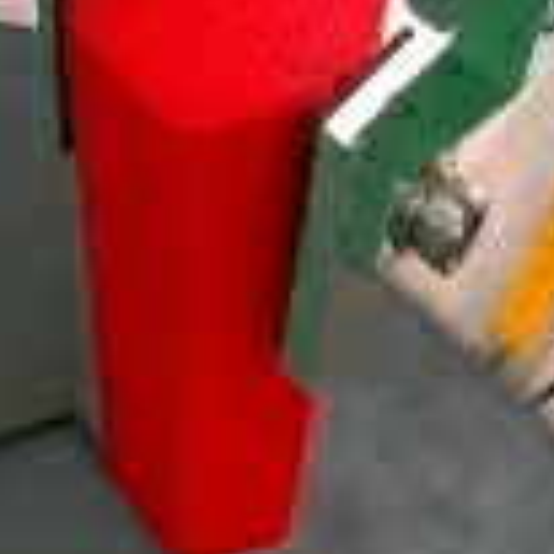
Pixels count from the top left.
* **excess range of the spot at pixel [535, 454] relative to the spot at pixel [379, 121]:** 43.4 centimeters
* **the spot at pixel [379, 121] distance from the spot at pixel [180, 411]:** 5.8 centimeters
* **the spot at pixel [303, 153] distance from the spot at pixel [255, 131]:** 0.9 centimeters
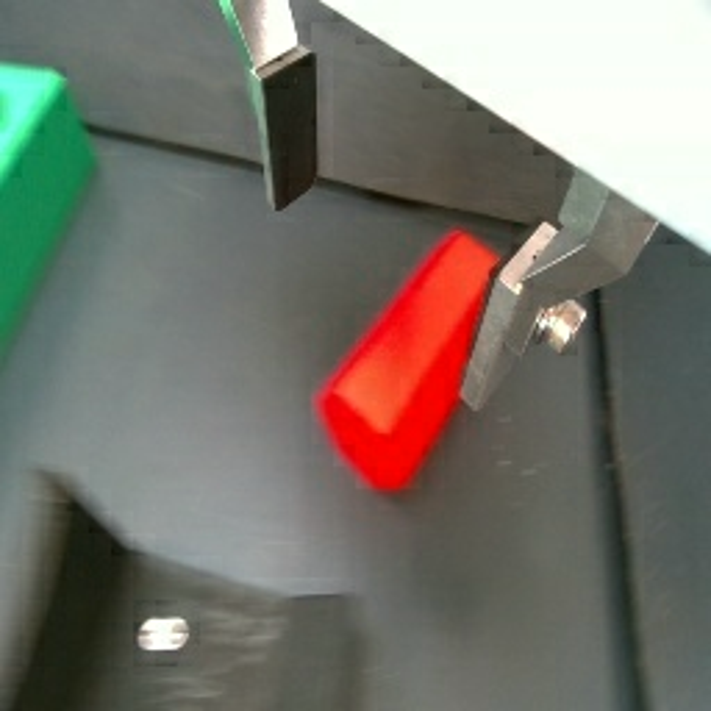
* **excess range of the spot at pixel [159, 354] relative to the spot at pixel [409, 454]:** 5.5 centimeters
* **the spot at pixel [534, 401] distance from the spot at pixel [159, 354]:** 21.2 centimeters
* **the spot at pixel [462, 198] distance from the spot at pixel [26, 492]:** 28.0 centimeters
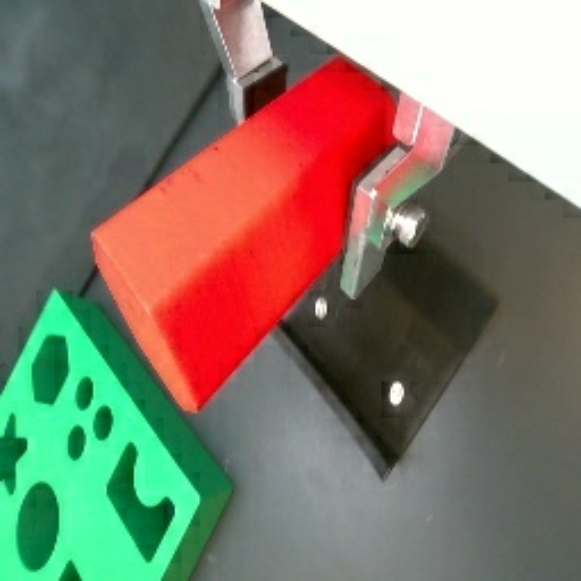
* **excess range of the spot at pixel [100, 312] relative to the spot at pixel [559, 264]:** 14.6 centimeters
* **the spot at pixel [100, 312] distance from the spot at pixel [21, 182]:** 12.5 centimeters
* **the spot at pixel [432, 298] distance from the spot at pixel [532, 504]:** 11.5 centimeters
